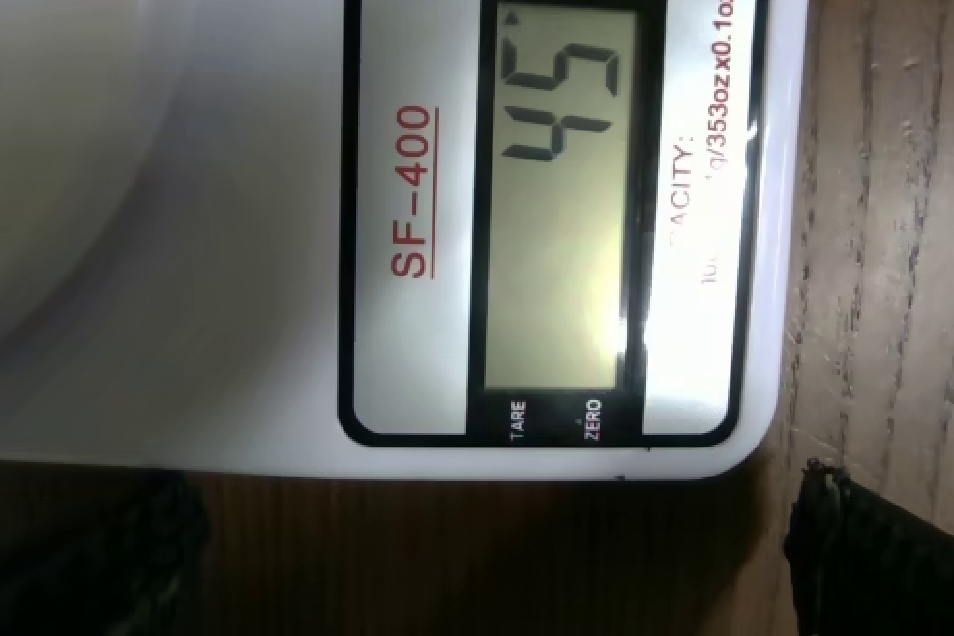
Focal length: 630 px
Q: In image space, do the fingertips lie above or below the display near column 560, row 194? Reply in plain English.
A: In the image, the fingertips are below the display near column 560, row 194.
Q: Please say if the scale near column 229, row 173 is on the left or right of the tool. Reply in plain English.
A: Left, I think.
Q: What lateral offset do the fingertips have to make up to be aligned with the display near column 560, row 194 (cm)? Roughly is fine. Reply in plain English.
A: It's 1 centimetre right.
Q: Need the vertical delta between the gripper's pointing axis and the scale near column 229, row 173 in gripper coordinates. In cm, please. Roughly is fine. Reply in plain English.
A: I'd say 5 centimetres up.
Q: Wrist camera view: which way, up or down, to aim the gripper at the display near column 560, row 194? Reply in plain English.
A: Move up in the image.
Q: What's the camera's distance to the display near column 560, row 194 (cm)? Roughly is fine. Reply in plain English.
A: Estimated at 9 centimetres.
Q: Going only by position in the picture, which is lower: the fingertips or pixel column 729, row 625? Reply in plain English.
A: Pixel column 729, row 625 is lower in the picture.
